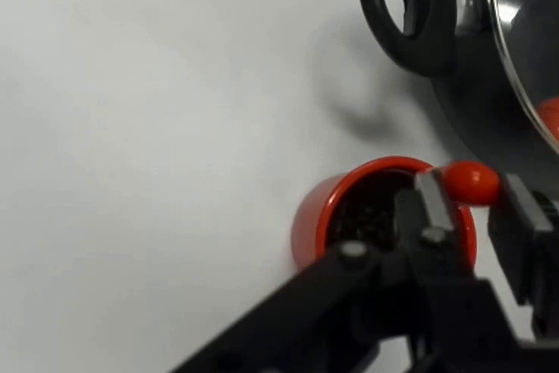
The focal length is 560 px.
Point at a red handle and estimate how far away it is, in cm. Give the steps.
Location: (471, 183)
Edge pixels: (444, 183), (499, 183)
Apparent size = 499 - 444 = 55 px
True size ≈ 1.6 cm
Depth = focal length · true size / apparent size = 560 · 1.6 / 55 = 16.3 cm
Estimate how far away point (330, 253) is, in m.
0.120
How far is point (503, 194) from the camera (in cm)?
15.9
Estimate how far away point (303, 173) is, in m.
0.362
